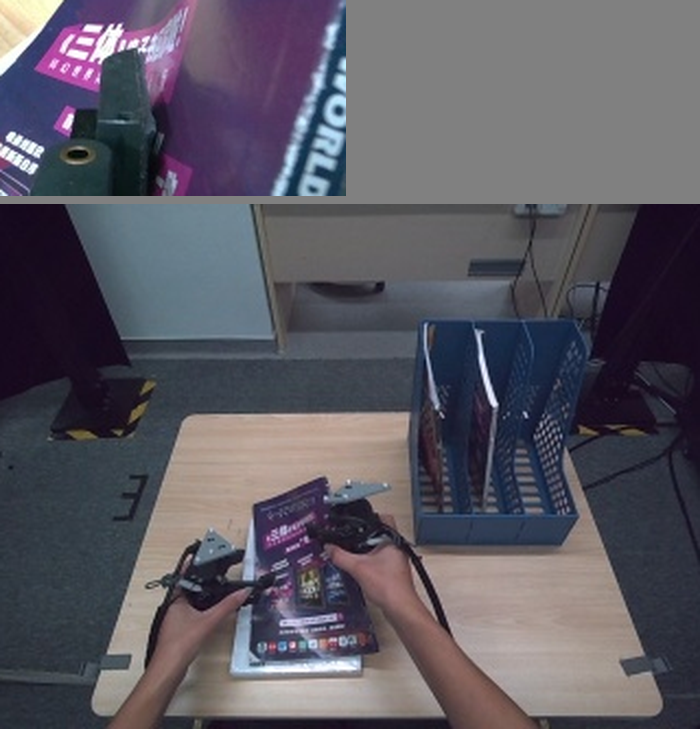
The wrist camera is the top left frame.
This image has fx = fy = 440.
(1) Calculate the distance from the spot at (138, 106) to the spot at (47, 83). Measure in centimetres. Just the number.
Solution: 10
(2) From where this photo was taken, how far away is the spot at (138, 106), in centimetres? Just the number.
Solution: 8
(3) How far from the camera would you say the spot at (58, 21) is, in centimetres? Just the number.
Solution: 19
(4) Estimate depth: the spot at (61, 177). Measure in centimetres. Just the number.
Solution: 7
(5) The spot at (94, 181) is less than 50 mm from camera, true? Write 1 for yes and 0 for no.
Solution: 0
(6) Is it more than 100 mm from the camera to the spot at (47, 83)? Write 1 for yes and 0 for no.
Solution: 1
